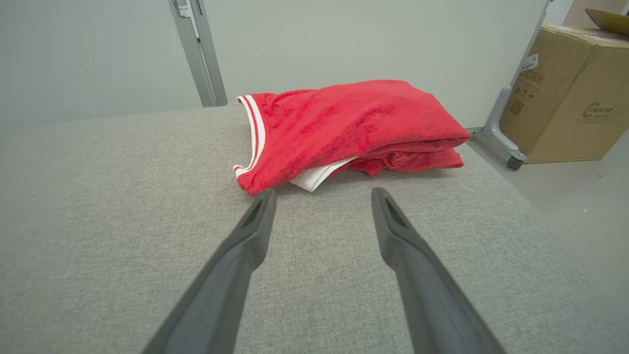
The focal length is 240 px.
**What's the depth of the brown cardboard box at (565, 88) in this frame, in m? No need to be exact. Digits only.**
0.64

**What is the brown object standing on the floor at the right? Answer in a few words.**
A cardboard box

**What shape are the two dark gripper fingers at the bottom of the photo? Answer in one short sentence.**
They are long and narrow, tapering towards their tips.

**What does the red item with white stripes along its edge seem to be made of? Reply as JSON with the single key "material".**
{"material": "fabric"}

